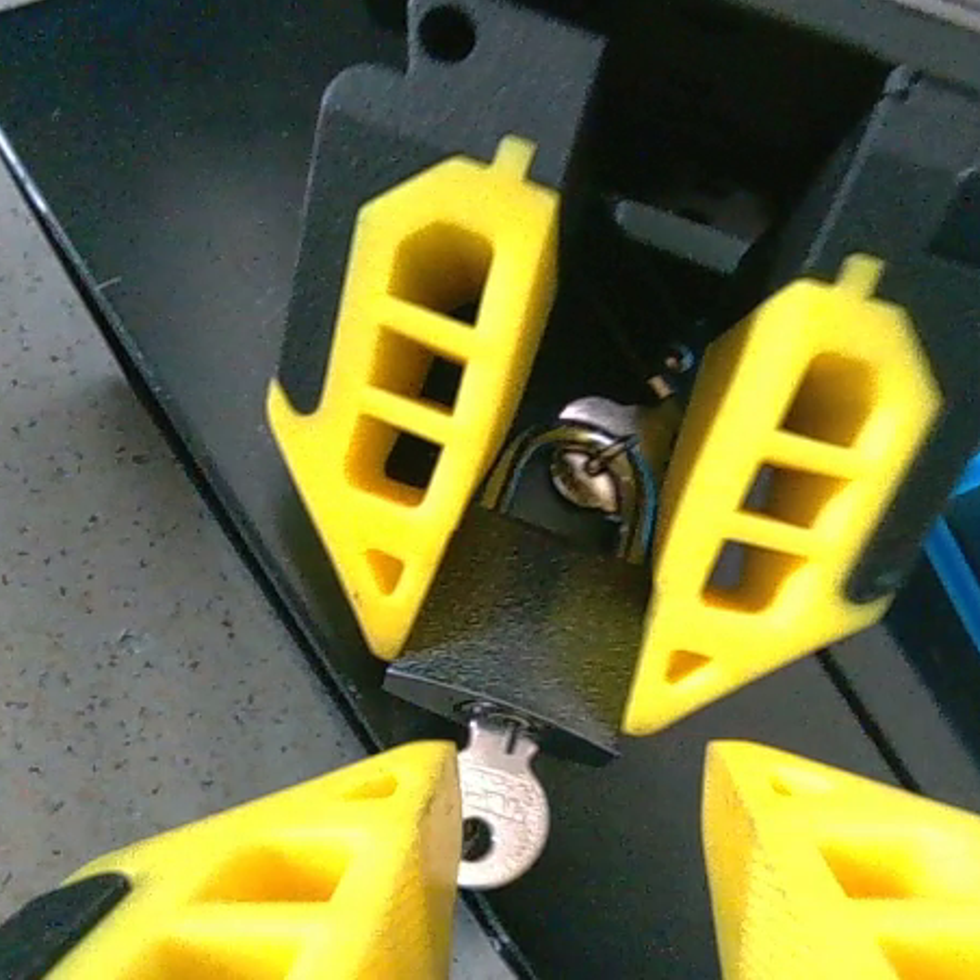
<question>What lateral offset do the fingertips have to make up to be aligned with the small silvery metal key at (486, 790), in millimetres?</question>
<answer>12 millimetres to the left.</answer>
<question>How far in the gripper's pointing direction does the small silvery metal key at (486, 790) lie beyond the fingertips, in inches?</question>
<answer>0.4 inches along the approach axis.</answer>
